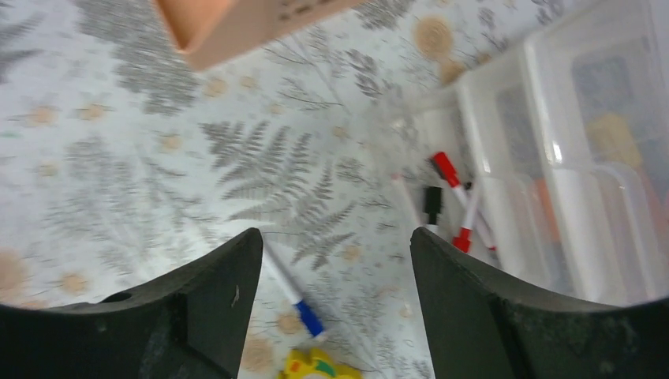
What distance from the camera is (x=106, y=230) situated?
270 millimetres

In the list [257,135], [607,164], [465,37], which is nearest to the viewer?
[607,164]

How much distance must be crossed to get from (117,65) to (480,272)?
304 millimetres

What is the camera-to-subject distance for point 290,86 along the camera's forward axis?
0.970ft

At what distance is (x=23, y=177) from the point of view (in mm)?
258

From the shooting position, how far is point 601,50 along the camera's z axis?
0.165 metres

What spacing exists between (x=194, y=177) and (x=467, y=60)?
27.3cm

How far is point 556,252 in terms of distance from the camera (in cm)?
23.2

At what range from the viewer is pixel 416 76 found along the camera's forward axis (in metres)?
0.317

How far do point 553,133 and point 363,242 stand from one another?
173 mm

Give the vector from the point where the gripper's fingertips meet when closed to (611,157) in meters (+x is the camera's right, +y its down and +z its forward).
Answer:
(0.143, -0.037, 0.026)

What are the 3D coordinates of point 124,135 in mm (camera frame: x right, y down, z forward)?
(-171, -47, 271)

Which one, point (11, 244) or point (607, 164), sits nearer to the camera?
point (607, 164)

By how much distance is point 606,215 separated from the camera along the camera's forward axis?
7.29 inches

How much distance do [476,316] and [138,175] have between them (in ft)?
0.910

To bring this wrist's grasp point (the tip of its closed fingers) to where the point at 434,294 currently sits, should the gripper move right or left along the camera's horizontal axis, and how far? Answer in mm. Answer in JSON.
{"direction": "right", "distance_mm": 33}

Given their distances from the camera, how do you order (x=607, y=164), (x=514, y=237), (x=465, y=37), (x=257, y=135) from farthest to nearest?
1. (x=465, y=37)
2. (x=257, y=135)
3. (x=514, y=237)
4. (x=607, y=164)

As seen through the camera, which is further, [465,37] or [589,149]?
[465,37]

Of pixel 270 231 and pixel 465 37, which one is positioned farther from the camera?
pixel 465 37

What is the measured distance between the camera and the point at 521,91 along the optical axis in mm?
225

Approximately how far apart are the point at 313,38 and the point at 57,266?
0.278 meters

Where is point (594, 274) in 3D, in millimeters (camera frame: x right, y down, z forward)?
(148, 47, 194)

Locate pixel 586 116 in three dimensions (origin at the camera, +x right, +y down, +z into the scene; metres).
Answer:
(0.133, -0.041, 0.181)

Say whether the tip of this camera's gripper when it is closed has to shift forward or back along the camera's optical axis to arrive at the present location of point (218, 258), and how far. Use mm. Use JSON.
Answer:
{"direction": "back", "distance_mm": 45}

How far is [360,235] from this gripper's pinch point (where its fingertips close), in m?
0.162

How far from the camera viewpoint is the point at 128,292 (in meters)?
0.081

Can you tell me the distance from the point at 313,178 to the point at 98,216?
0.175 m
